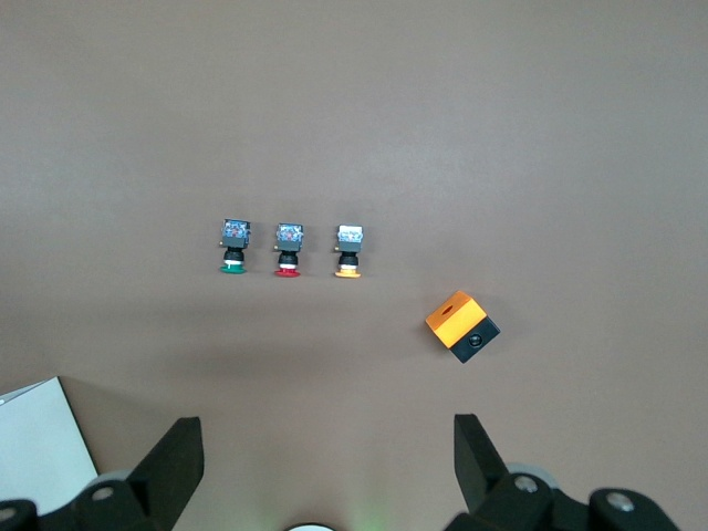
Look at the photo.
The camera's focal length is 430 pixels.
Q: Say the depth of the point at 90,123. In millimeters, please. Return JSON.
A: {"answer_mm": 634}
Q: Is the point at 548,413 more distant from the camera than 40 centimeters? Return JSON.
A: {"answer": true}
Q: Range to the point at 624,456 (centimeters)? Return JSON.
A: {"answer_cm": 70.2}
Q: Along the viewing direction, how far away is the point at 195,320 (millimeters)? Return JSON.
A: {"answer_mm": 669}
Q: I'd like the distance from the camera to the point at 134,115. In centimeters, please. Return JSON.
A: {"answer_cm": 63.3}
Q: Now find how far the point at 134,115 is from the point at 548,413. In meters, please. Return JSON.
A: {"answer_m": 0.795}
